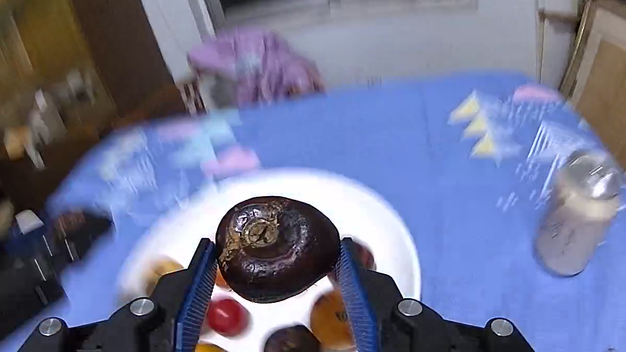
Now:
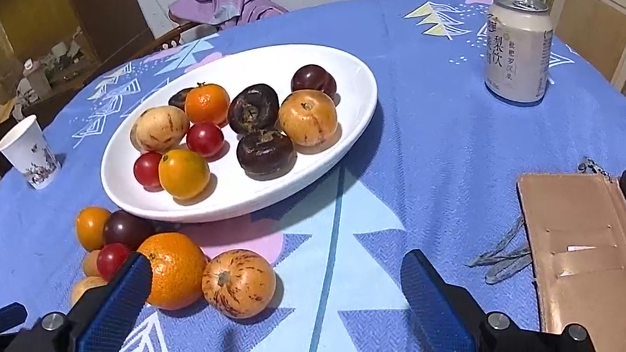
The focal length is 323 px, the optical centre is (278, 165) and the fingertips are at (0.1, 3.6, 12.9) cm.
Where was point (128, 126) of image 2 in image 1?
[143, 265]
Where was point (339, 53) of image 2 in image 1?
[378, 205]
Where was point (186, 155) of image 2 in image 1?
out of view
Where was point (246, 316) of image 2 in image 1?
out of view
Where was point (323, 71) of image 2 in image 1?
[361, 248]
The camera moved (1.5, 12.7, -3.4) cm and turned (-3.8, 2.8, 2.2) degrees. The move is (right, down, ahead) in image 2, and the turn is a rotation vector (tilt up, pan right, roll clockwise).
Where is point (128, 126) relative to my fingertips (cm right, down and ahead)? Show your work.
Match in image 1: (143, 265)
Lens distortion: too large to triangulate
Estimated depth ≈ 32.1 cm
Right of the camera ≈ -16.2 cm
Down from the camera ≈ -4.2 cm
Offset = (right, down, depth) - fingertips = (-16.2, -4.2, 32.1) - (0.1, 3.6, 12.9) = (-16.3, -7.8, 19.2) cm
Would closing now pinch that exact spot? no
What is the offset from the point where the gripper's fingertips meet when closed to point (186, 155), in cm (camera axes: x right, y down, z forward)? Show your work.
Match in image 1: out of view, so can't triangulate
Estimated depth ≈ 22.6 cm
Right of the camera ≈ -6.6 cm
Down from the camera ≈ -0.7 cm
Offset = (right, down, depth) - fingertips = (-6.6, -0.7, 22.6) - (0.1, 3.6, 12.9) = (-6.7, -4.3, 9.7) cm
Would closing now pinch that exact spot? no
